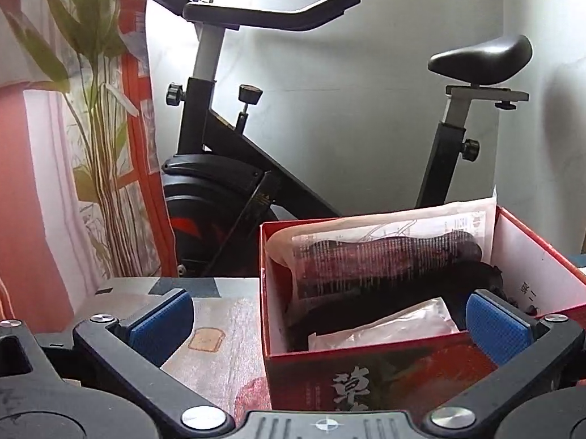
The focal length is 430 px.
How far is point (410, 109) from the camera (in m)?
1.20
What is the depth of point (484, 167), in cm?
127.5
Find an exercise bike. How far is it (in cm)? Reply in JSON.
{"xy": [223, 186], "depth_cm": 94.9}
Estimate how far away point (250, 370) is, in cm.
42.6
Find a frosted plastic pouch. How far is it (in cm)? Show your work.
Location: (340, 257)
Endpoints: (291, 275), (495, 211)
Span in pixels = √((495 − 291)² + (275 − 211)²) = 214 px
True span ≈ 24.0 cm
Distance from the camera = focal length × true span ÷ span in pixels = 430 × 24.0 ÷ 214 = 48.2 cm
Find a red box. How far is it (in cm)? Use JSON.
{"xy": [406, 375], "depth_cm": 29.3}
